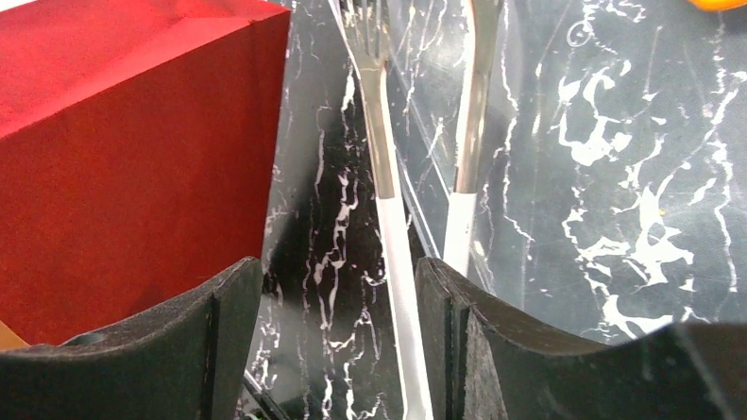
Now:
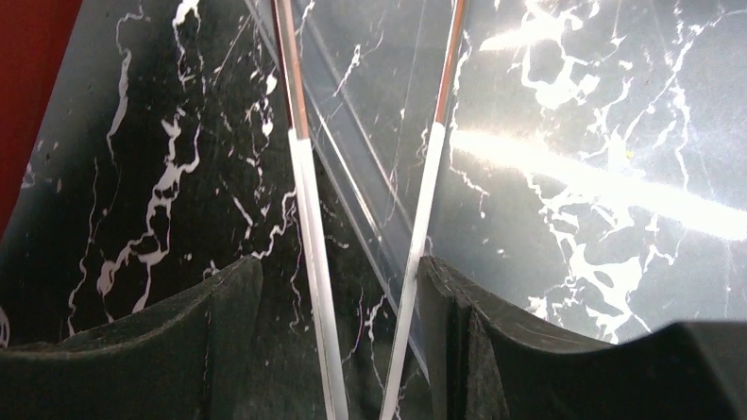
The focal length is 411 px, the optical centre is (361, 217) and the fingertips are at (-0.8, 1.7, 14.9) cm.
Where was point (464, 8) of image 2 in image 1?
[512, 80]
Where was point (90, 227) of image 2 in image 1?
[310, 241]
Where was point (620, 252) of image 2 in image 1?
[653, 308]
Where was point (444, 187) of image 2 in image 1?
[500, 231]
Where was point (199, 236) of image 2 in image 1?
[359, 252]
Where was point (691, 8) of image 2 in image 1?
[735, 52]
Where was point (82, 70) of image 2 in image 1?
[303, 142]
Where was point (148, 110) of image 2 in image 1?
[332, 168]
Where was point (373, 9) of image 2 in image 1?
[449, 89]
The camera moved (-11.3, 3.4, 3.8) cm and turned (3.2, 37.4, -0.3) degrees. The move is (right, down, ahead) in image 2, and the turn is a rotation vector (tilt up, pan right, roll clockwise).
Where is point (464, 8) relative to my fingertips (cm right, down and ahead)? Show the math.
In image 1: (512, 80)
Lens distortion: small
Corrected for the turn = (512, 80) rotated by (-3.2, -37.4, 0.3) degrees = (234, 108)
Disparity in x = 234 - 464 = -230 px
Pixels from centre = 234 - 361 = -127 px
Depth = (focal length * move right - pixels from centre * move ahead) / disparity = (411 * (-11.3) - (-127) * 3.8) / (-230) = (-4644.3 - (-482.6)) / (-230) = -4161.7 / (-230) = 18.1 cm
Right of the camera = (x - centre x) * depth / focal length = (464 - 361) * 18.1 / 411 = 4.5 cm
Down from the camera = (y - centre y) * depth / focal length = (8 - 217) * 18.1 / 411 = -9.2 cm
From the fingertips = (right, down, depth) - fingertips = (4.5, -9.2, 18.1) - (-0.8, 1.7, 14.9) = (5.3, -10.9, 3.2) cm
Would the fingertips close on that exact spot? no
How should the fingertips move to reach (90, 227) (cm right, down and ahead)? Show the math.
In image 1: (310, 241)
Lens distortion: small
Corrected for the turn = (310, 241) rotated by (-3.2, -37.4, 0.3) degrees = (-45, 278)
Disparity in x = -45 - 90 = -135 px
Pixels from centre = -45 - 361 = -406 px
Depth = (focal length * move right - pixels from centre * move ahead) / disparity = (411 * (-11.3) - (-406) * 3.8) / (-135) = (-4644.3 - (-1542.8)) / (-135) = -3101.5 / (-135) = 23.0 cm
Right of the camera: about -15.4 cm
Down from the camera: about 0.6 cm
From the fingertips = (right, down, depth) - fingertips = (-15.4, 0.6, 23.0) - (-0.8, 1.7, 14.9) = (-14.6, -1.1, 8.1) cm
Would the fingertips close on that exact spot? no
